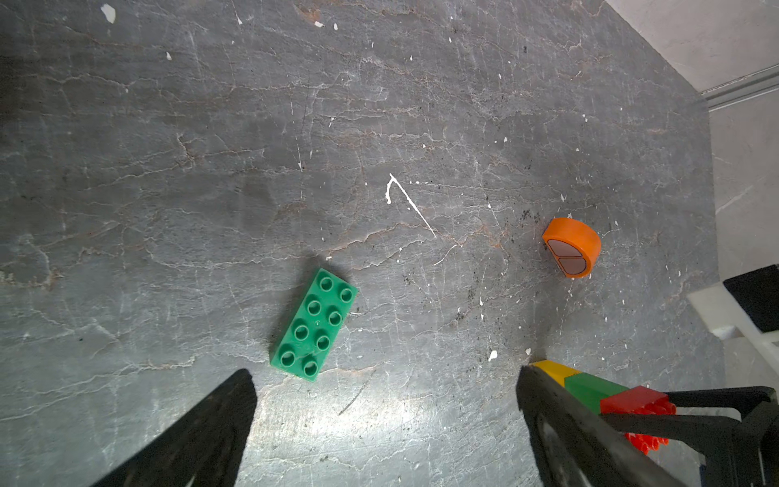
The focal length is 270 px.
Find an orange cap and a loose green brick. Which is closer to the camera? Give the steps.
Orange cap: pixel (572, 248), depth: about 30.0 cm
Loose green brick: pixel (313, 323), depth: about 18.1 cm
Compare the depths: 18.1 < 30.0
Closer to the camera: loose green brick
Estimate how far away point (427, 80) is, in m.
0.263
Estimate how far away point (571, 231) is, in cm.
30.3
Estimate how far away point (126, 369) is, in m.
0.154
